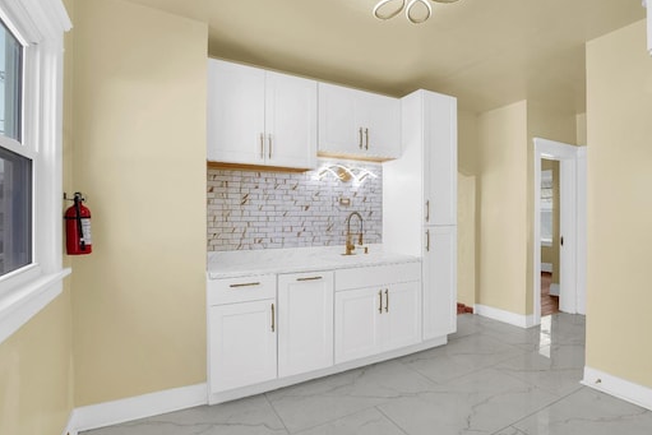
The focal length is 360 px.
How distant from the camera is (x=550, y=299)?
5.49 m

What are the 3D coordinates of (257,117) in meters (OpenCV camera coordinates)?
(-0.55, -0.80, 2.94)

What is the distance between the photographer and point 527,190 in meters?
4.08

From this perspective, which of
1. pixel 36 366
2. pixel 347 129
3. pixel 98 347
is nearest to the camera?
pixel 36 366

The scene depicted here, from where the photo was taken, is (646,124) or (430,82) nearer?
(646,124)

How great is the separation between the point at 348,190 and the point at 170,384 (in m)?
2.34

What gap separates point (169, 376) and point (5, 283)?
1.41 m

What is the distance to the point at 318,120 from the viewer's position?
3219 millimetres

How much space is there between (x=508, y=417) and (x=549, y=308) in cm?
338

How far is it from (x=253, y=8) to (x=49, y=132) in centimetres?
145

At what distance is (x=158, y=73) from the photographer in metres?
2.52

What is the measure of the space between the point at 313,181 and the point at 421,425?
2285mm

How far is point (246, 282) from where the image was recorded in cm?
260

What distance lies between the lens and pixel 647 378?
7.74 feet

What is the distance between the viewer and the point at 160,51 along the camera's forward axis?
99.6 inches

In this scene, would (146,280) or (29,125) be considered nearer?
(29,125)

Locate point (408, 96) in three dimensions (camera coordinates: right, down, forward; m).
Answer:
(0.85, -1.22, 3.60)

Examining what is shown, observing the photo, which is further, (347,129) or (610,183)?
(347,129)

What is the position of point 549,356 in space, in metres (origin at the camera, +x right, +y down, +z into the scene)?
(2.11, 1.31, 3.20)

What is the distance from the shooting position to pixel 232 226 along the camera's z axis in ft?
10.4

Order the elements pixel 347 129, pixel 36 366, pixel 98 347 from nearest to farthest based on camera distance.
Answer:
pixel 36 366 → pixel 98 347 → pixel 347 129

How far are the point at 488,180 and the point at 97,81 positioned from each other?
424 centimetres

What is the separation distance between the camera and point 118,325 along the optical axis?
238 centimetres
